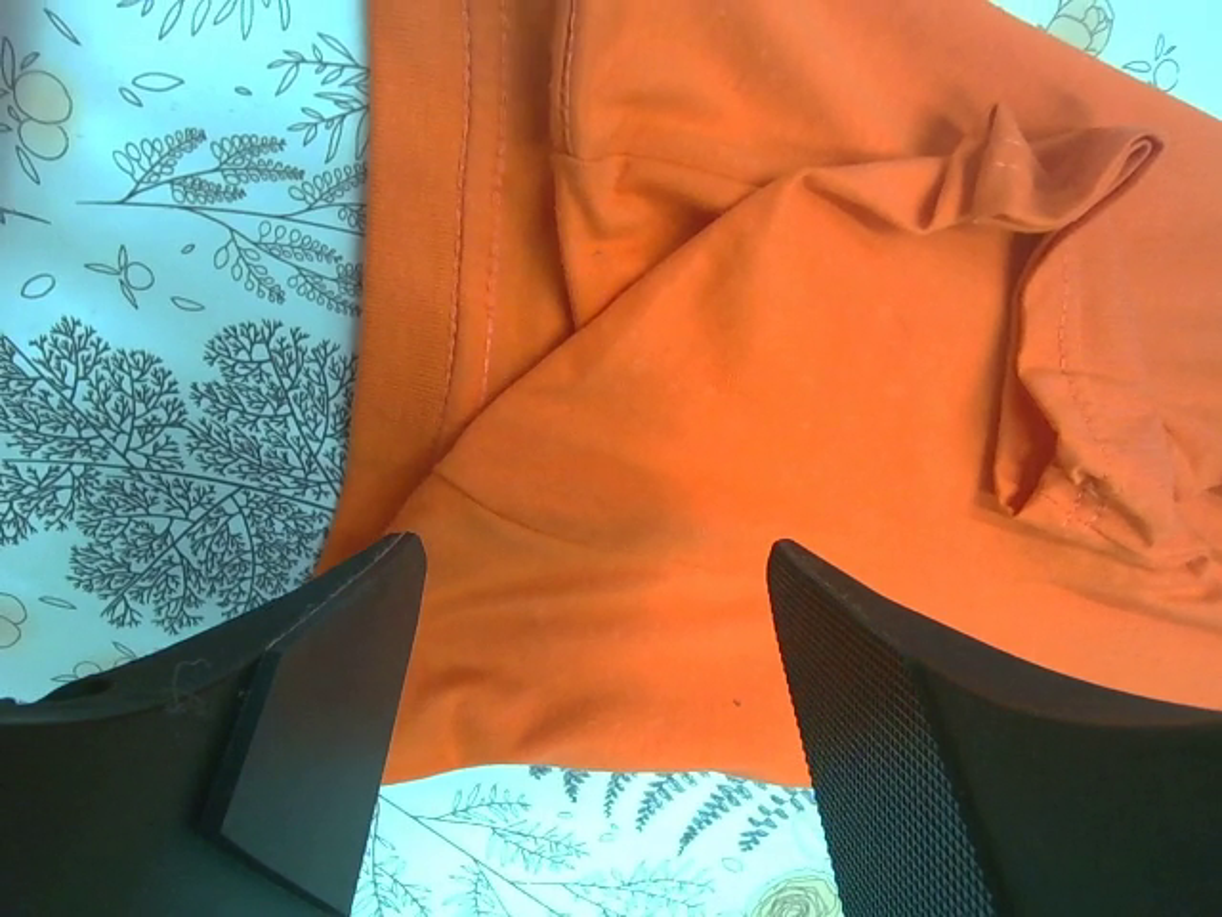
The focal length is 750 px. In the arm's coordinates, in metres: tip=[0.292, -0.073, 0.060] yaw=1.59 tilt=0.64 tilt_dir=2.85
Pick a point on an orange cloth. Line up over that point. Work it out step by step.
Orange cloth: pixel (850, 281)
Spot straight below the gripper: (561, 505)
Gap right in the image ≈ 0.068 m
Gap up in the image ≈ 0.052 m
Image right, in the arm's axes = (cos(yaw), sin(yaw)) = (cos(1.59), sin(1.59)) = (-0.019, 1.000)
Image up, in the arm's axes = (-sin(yaw), cos(yaw)) = (-1.000, -0.019)
Move = gap right × image right + gap up × image up = 0.068 × (-0.019, 1.000) + 0.052 × (-1.000, -0.019) = (-0.053, 0.067) m
New position = tip + move = (0.292, -0.073) + (-0.053, 0.067) = (0.239, -0.006) m
Distance to move = √((-0.053)² + 0.067²) = 0.085 m
Lined up before moving (within 0.02 m)? 0.085 ≥ 0.02, so no
